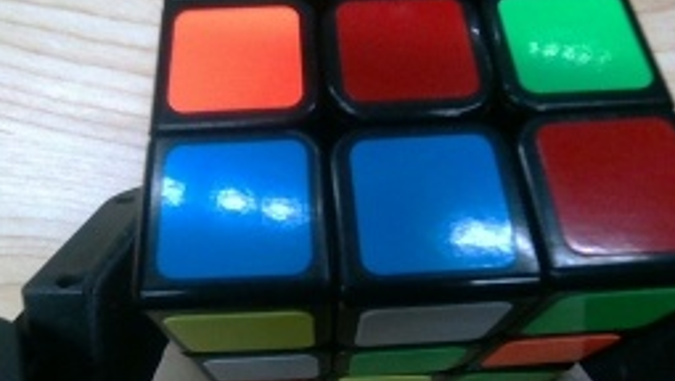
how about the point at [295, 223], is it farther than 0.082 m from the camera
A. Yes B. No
B
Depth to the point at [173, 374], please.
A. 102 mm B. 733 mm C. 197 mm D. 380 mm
A
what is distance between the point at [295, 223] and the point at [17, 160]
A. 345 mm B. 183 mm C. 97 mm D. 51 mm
C
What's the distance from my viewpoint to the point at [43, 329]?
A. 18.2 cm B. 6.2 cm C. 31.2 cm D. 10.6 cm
B
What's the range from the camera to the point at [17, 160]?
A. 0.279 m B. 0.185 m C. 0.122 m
C
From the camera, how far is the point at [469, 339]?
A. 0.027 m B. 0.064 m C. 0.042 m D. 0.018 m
B
